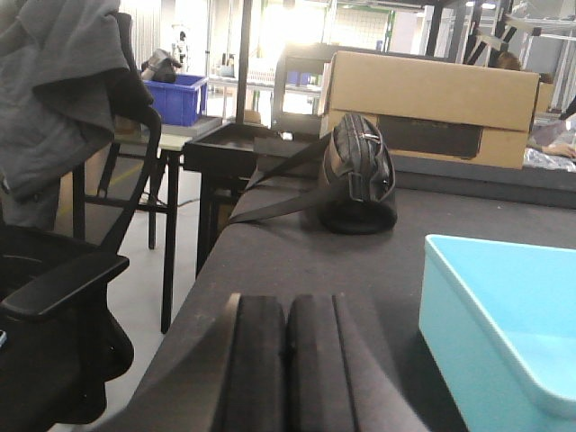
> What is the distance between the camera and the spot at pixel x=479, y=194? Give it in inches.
40 in
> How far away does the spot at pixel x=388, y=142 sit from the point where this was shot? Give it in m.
1.01 m
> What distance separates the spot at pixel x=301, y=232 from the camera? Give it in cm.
71 cm
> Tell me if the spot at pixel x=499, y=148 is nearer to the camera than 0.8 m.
nope
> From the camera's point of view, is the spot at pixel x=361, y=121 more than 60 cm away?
yep
